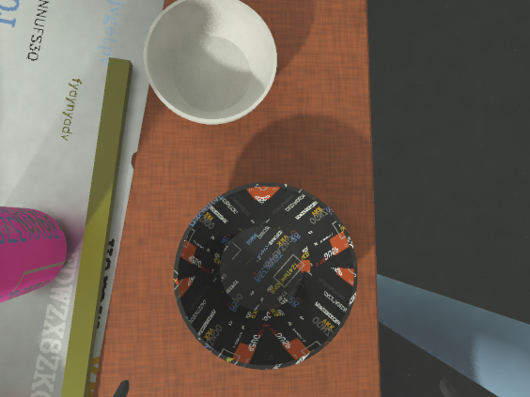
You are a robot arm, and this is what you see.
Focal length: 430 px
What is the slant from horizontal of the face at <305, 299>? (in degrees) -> 54
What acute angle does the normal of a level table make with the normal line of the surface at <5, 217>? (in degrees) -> 90
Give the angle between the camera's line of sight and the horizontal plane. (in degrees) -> 83
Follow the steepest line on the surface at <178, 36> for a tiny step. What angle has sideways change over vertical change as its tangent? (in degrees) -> 33
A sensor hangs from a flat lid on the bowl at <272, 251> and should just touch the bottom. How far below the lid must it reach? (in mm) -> 36
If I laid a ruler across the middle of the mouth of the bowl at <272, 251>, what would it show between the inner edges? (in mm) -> 105
